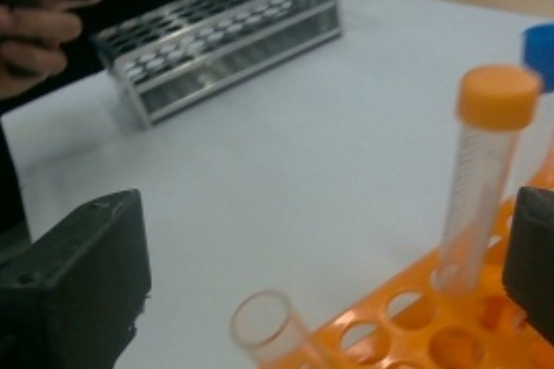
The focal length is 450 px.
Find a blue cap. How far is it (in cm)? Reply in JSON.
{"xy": [548, 38], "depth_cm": 14.4}
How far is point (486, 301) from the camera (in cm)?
16.9
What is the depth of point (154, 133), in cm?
43.0
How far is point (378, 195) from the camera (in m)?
0.297
